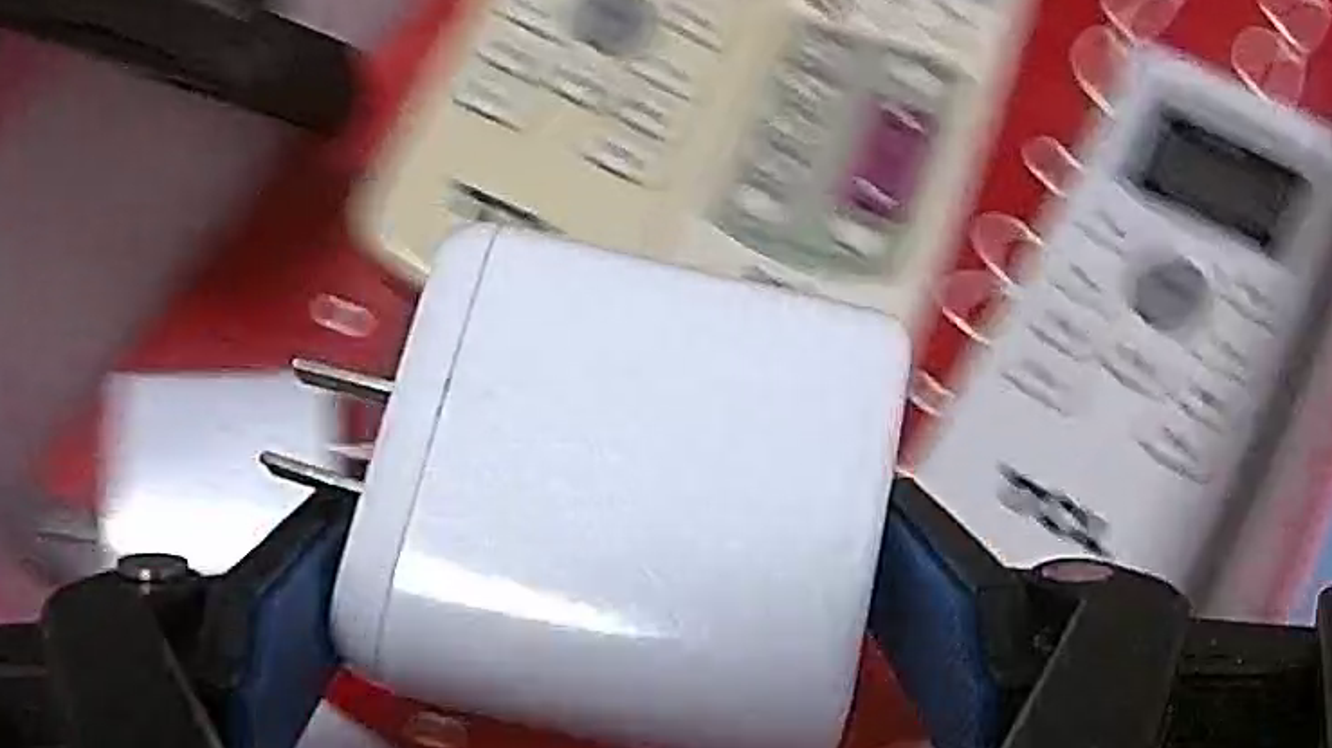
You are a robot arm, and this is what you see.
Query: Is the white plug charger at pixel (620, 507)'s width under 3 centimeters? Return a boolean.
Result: false
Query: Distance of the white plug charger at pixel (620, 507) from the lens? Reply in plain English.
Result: Measured from the camera, the white plug charger at pixel (620, 507) is 11.9 centimeters away.
